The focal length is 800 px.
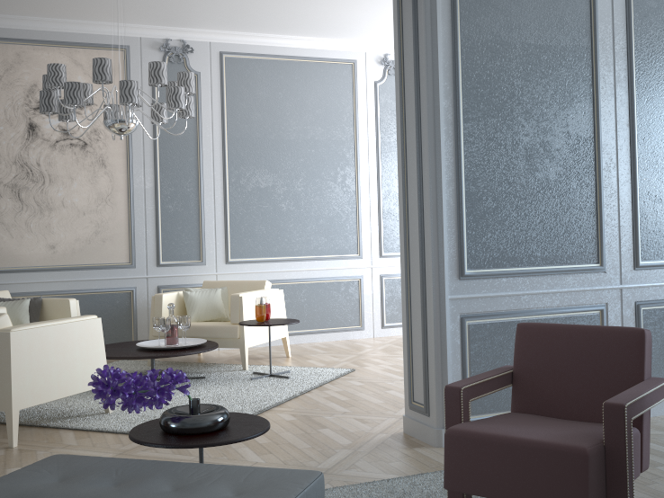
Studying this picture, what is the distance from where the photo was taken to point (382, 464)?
332 centimetres

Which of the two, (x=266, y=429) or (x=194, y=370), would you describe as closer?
(x=266, y=429)

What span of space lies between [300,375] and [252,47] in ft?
10.1

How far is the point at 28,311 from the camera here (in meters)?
5.76

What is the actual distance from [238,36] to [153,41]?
0.74 metres

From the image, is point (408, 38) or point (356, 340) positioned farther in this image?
point (356, 340)

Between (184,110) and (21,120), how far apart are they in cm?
174

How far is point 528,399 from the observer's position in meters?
2.73

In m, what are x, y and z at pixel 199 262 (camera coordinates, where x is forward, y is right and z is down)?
(6.80, -1.13, 0.12)

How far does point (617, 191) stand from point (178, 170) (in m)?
3.94

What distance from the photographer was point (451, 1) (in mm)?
3561

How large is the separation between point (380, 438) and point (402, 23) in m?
1.95

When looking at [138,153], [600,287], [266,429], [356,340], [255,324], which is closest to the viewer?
[266,429]

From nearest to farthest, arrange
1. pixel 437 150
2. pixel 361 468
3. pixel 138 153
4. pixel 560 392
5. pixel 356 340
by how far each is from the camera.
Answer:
pixel 560 392 → pixel 361 468 → pixel 437 150 → pixel 138 153 → pixel 356 340

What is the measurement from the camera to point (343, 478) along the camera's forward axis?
10.3ft

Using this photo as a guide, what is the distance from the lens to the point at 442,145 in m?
3.54

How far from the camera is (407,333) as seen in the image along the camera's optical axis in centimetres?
376

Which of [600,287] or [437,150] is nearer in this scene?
[437,150]

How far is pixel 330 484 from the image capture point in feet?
10.1

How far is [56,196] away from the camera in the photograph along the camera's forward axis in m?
6.39

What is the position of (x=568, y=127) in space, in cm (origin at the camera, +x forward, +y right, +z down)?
(380, 113, -58)

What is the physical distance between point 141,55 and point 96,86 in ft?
1.52

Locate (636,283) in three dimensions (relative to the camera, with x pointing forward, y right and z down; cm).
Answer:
(396, 151, 17)
